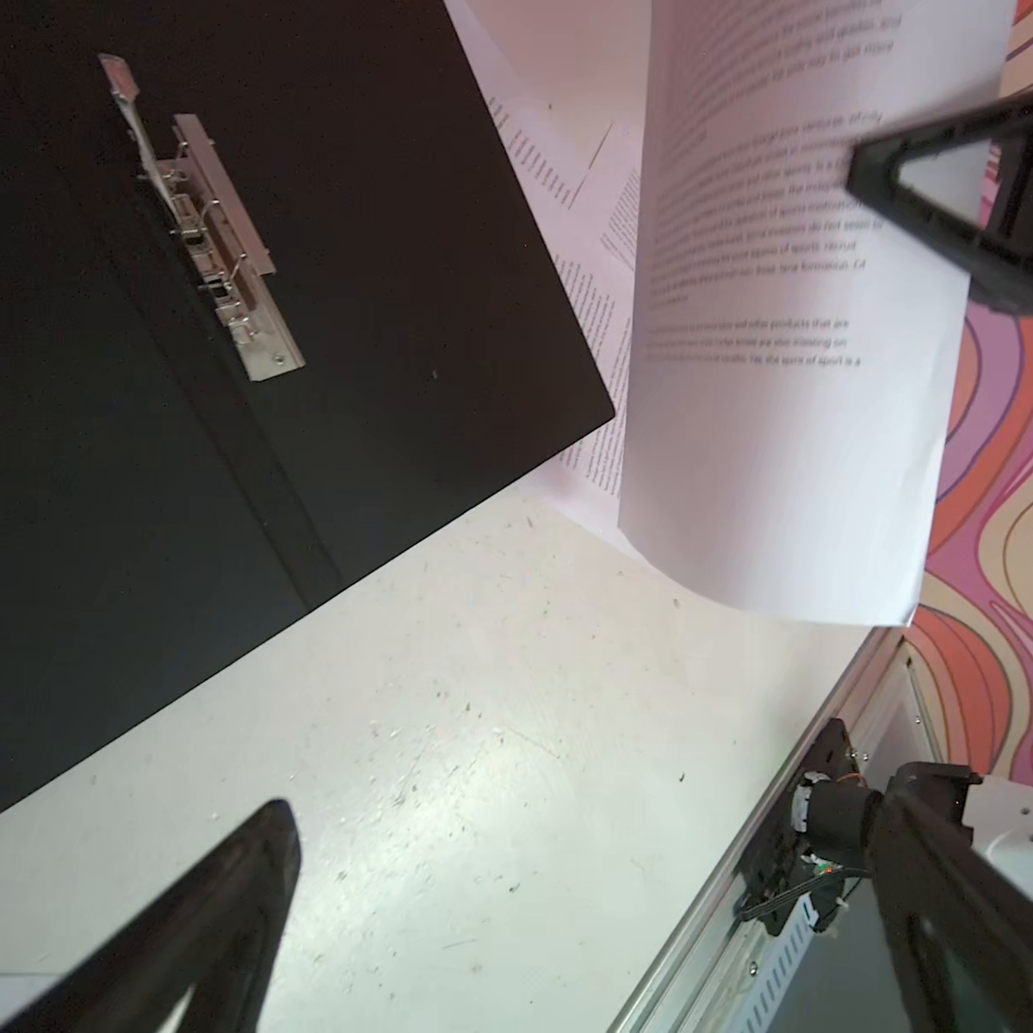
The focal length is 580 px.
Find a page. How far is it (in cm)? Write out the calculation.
Pixel: (795, 313)
Opposite edges: (636, 292), (962, 314)
Size in the image = √((962 − 636)² + (314 − 292)²) = 327 px
Real size ≈ 13.1 cm
Distance from the camera = focal length × real size / size in the image = 580 × 13.1 / 327 = 23.2 cm
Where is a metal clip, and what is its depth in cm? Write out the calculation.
Pixel: (216, 231)
Opposite edges: (174, 224), (235, 193)
Size in the image = √((235 − 174)² + (224 − 193)²) = 68 px
Real size ≈ 3.3 cm
Distance from the camera = focal length × real size / size in the image = 580 × 3.3 / 68 = 28.1 cm
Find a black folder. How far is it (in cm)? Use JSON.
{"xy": [50, 514], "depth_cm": 22.6}
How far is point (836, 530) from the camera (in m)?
0.227
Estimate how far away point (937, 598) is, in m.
0.698
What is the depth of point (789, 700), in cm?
55.1
